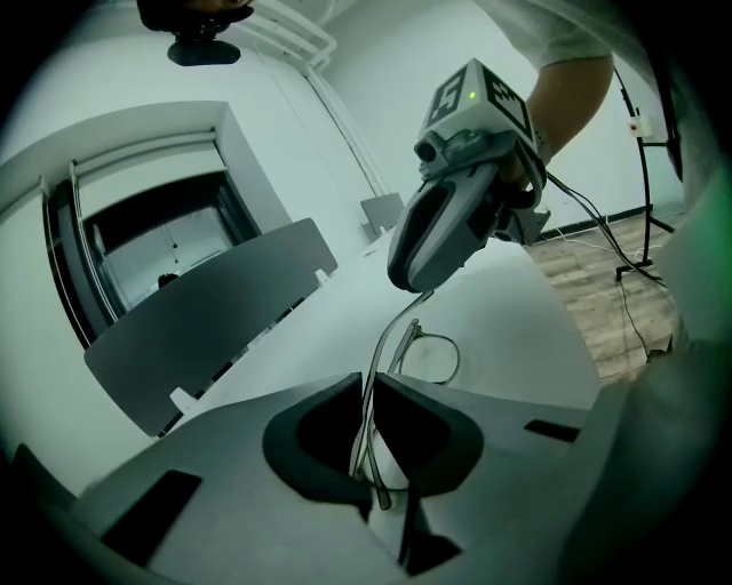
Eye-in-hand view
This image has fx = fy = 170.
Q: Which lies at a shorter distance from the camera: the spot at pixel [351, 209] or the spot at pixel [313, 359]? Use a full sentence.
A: When the spot at pixel [351, 209] and the spot at pixel [313, 359] are compared by distance to the camera, the closer is the spot at pixel [313, 359].
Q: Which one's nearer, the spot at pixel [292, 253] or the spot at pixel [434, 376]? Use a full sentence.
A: The spot at pixel [292, 253] and the spot at pixel [434, 376] differ in depth, and the closer of them is the spot at pixel [434, 376].
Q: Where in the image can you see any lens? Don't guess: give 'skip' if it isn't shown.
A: [432, 357]
